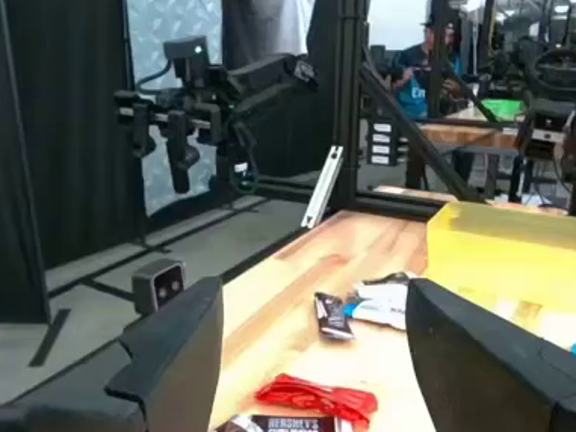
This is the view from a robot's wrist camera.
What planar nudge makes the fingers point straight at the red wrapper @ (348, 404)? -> Move 3.7 cm to the right and 18.2 cm down.
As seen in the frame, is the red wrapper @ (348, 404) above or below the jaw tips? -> In the frame, the red wrapper @ (348, 404) is below the jaw tips.
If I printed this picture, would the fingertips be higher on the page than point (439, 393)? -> Yes.
